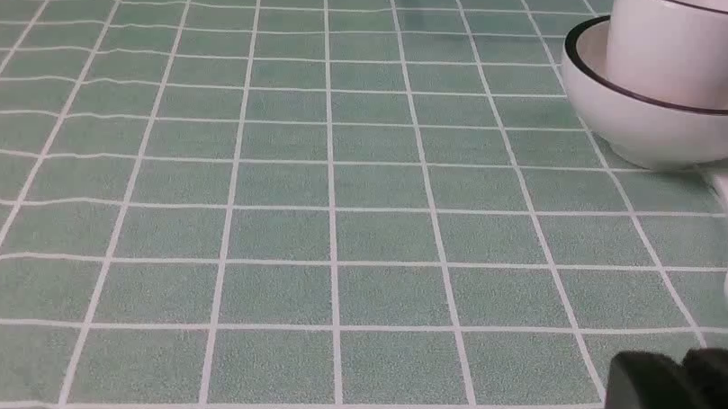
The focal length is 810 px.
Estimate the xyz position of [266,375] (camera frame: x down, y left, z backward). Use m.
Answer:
(0.062, 0.035, -0.295)

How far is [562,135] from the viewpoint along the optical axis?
0.447 m

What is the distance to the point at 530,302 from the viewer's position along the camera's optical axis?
33.6 centimetres

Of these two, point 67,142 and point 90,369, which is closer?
point 90,369

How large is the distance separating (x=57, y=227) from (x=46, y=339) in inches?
2.69

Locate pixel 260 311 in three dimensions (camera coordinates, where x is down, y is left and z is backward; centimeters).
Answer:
(4.3, 4.1, -32.2)

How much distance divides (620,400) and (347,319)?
215 millimetres

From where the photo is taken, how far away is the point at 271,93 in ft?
1.525

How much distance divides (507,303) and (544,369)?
0.120ft

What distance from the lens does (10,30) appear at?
0.509 meters

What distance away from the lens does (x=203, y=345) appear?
305 mm

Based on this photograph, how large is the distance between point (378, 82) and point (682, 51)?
17.6 cm

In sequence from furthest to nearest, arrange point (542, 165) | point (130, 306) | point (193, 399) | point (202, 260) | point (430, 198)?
point (542, 165) → point (430, 198) → point (202, 260) → point (130, 306) → point (193, 399)

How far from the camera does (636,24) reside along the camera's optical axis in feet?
1.260

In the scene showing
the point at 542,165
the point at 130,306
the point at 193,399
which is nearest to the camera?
the point at 193,399

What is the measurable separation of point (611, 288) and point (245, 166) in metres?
0.182

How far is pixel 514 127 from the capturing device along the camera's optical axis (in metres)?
0.451

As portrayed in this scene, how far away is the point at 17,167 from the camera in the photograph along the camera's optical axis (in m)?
0.391

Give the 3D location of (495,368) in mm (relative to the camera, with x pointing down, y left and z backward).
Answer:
(61, -49, -305)

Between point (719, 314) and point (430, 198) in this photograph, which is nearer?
point (719, 314)

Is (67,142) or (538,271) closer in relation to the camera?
(538,271)

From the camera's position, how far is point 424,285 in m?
0.341

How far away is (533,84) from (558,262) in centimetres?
16.9
